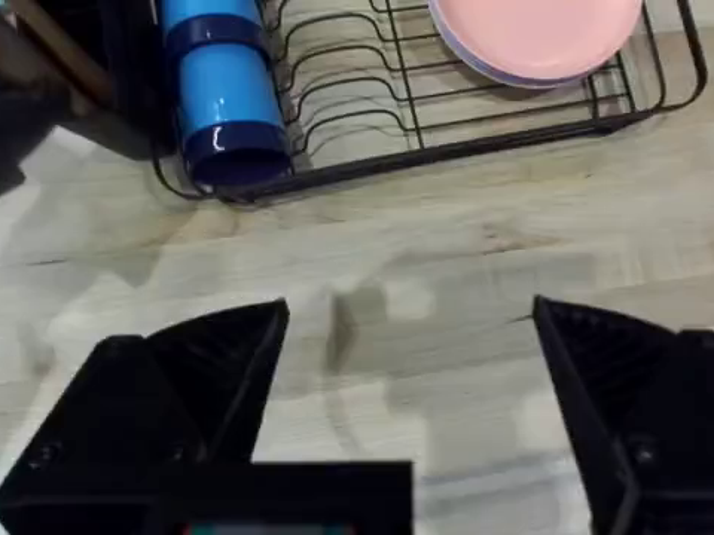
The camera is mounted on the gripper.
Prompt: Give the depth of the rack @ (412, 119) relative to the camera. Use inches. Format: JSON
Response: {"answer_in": 18.4}

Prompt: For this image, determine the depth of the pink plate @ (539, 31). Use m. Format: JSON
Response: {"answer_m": 0.432}

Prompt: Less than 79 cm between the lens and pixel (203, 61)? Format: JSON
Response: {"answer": true}

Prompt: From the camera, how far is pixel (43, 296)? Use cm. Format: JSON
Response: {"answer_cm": 45.9}

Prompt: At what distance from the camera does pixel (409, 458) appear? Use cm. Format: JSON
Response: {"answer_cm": 44.1}

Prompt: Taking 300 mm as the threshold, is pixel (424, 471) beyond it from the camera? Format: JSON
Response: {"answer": true}

